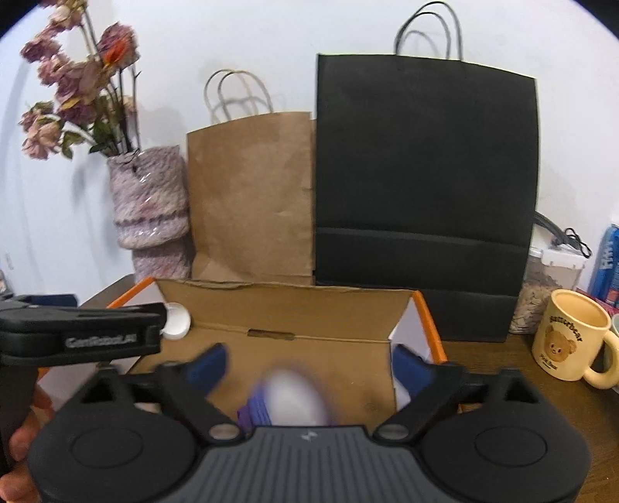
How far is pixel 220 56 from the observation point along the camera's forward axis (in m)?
0.348

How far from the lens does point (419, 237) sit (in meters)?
0.297

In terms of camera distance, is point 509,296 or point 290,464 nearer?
point 290,464

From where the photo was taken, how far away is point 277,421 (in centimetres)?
23.1

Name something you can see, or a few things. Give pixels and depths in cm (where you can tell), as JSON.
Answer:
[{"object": "blue can", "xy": [607, 266]}, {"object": "white cap", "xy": [176, 319], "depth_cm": 35.0}, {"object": "clear lidded tub", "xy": [549, 282]}]

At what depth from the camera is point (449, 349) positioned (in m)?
0.311

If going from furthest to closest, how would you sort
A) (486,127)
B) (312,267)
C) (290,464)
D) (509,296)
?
(312,267), (509,296), (486,127), (290,464)

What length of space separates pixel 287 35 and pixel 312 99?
12.1 cm

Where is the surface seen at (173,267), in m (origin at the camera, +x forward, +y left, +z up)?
(0.436, 0.224, 0.020)

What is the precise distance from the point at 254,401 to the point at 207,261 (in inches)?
10.91

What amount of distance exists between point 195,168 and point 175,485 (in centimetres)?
44.4

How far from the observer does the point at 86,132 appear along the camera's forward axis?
1.069ft

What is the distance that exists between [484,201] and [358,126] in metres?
0.157

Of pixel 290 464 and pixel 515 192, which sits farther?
pixel 515 192

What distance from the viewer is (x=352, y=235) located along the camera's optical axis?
0.314 metres

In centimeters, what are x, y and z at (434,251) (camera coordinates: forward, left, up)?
(29.8, -13.8, 3.2)

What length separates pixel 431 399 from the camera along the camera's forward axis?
6.9 centimetres

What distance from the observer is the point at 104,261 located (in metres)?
0.601
